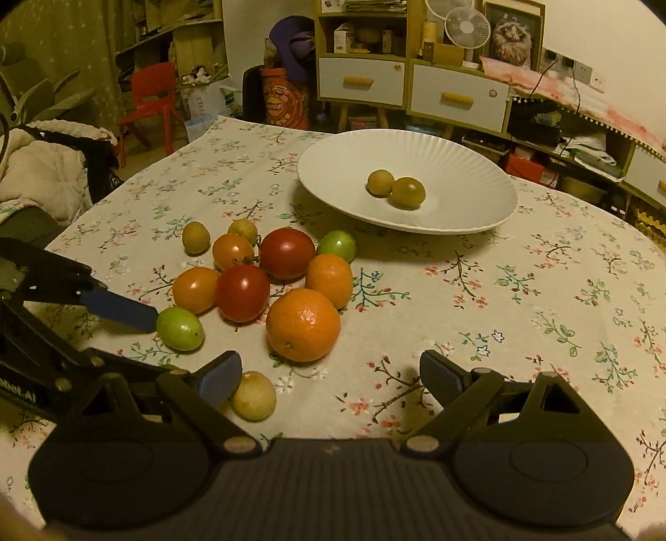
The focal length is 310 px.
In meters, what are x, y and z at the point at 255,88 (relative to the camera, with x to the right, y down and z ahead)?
(-0.362, -0.936, 1.247)

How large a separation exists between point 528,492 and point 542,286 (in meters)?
0.23

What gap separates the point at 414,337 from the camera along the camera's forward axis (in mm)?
185

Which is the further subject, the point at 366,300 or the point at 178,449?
the point at 366,300

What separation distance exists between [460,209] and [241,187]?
0.23 meters

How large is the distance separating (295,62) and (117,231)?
124.9cm

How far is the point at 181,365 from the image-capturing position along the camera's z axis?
0.18m

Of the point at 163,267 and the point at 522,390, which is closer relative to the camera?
the point at 522,390

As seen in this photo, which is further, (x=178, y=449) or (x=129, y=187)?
(x=129, y=187)

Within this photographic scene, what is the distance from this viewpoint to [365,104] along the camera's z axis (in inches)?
43.37

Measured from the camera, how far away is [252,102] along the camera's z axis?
1295mm

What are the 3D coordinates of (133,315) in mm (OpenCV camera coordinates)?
(-132, 22, 177)

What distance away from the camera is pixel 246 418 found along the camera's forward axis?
0.15 m

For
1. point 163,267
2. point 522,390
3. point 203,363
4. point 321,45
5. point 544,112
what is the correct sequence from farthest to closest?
point 321,45, point 544,112, point 163,267, point 203,363, point 522,390

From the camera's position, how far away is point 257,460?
4.9cm

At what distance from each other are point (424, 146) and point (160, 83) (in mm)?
1675

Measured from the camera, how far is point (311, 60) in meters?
1.10

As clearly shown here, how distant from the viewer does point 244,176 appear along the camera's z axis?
345mm

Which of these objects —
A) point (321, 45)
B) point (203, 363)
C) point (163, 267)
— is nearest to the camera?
point (203, 363)

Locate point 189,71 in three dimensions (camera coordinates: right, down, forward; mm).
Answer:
(-824, -1240, 1357)

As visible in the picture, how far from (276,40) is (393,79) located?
562 mm

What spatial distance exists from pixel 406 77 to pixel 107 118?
6.672 feet

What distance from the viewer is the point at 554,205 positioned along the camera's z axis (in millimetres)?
299
